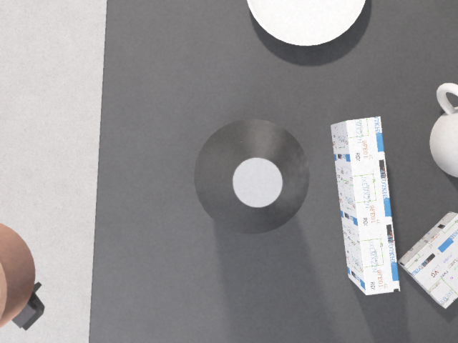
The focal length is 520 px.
Which of these two is further from the camera: the box at (365, 205), the bottle at (251, 176)? The farther one is the box.
Which of these two is further from the camera: the spot at pixel (64, 299), the spot at pixel (430, 123)? The farther one is the spot at pixel (64, 299).
Which of these two is further from the camera: the spot at pixel (312, 262), the spot at pixel (271, 216)? The farther one is the spot at pixel (312, 262).
